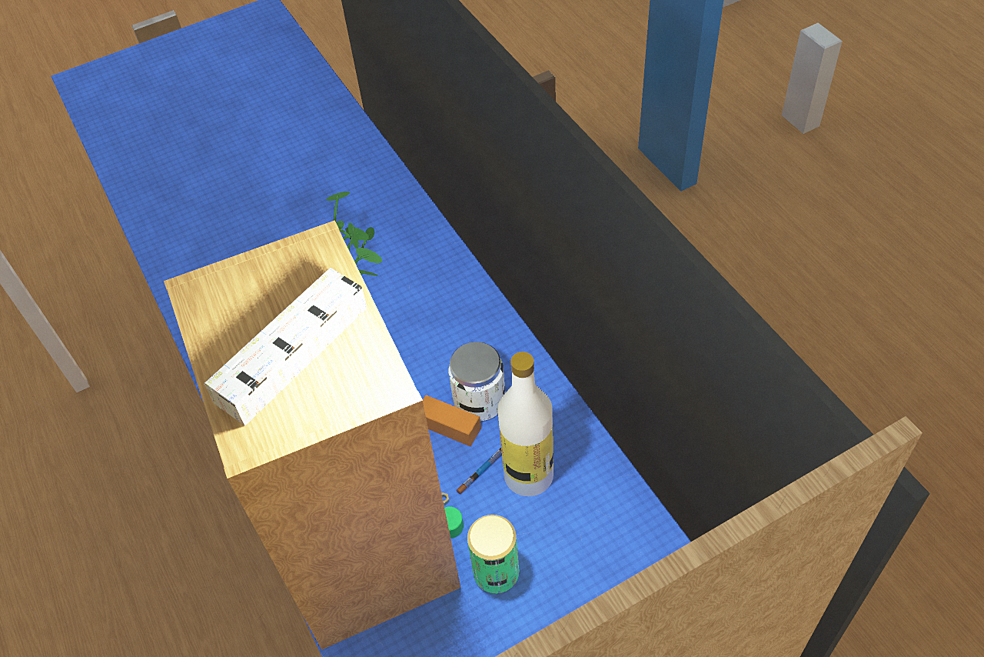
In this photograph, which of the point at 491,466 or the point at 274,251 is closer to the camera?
the point at 274,251

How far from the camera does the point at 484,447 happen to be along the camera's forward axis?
61.89 inches

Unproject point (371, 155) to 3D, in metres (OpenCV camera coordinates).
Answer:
(-0.239, -0.343, 1.989)

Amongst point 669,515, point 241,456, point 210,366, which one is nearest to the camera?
point 241,456

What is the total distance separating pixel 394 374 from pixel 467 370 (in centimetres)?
46.7

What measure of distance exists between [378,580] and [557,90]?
8.163 ft

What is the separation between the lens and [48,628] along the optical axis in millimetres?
2400

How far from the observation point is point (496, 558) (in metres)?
1.331

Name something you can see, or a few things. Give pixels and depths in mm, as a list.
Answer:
- box (286, 346): 1047 mm
- jar (477, 379): 1517 mm

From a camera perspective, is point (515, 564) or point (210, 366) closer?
point (210, 366)

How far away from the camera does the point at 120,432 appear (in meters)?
2.727

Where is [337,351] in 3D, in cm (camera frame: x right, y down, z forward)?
(-16.8, 2.5, 108.9)

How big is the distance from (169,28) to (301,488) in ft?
9.478

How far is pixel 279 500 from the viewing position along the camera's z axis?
1070mm

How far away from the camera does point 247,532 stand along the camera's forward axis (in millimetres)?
2524

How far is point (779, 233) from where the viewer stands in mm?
3024

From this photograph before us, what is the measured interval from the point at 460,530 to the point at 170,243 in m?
0.823

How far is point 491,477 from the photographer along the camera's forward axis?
60.60 inches
